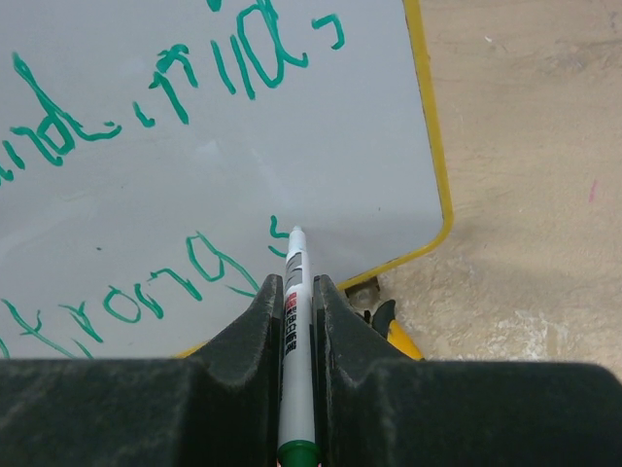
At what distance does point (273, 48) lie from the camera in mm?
149

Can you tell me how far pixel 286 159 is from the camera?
0.180 m

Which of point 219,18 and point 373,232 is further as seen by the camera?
point 373,232

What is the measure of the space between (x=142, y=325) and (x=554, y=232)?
0.246 m

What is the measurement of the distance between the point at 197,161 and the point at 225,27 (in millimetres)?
54

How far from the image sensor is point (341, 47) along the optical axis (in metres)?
0.153

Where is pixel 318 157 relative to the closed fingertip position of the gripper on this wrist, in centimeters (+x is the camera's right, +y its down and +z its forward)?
(0.7, -6.1, 3.4)

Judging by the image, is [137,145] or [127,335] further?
[127,335]

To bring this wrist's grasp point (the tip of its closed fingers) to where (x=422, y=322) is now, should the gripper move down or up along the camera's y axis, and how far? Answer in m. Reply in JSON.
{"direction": "down", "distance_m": 0.024}

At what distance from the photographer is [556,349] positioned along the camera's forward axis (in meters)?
0.223

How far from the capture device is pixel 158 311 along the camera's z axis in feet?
0.740

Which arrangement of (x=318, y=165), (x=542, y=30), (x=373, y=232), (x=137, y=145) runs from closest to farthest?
(x=137, y=145), (x=318, y=165), (x=373, y=232), (x=542, y=30)

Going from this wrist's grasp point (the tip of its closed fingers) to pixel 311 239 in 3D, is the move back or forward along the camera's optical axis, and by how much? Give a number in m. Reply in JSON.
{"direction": "forward", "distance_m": 0.066}

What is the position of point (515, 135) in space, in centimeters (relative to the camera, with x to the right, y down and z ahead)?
(14.3, -6.8, 29.6)

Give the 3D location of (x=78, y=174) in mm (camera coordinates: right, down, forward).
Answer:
(-94, -24, 168)

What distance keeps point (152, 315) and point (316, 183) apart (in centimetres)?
11.7

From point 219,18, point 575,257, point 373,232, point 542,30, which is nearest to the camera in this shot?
point 219,18

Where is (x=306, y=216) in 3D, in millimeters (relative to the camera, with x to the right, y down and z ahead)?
(-2, -8, 203)

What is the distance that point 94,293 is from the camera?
20.9 centimetres

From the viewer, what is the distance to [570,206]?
0.855ft

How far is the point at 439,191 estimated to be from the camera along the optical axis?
0.724 feet

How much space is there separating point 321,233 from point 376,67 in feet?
0.276

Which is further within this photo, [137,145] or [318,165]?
[318,165]

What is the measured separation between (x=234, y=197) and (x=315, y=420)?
0.119m

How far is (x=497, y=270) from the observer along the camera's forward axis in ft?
0.827

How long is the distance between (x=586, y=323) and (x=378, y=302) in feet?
0.363

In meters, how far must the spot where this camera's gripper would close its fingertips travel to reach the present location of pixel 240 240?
0.069
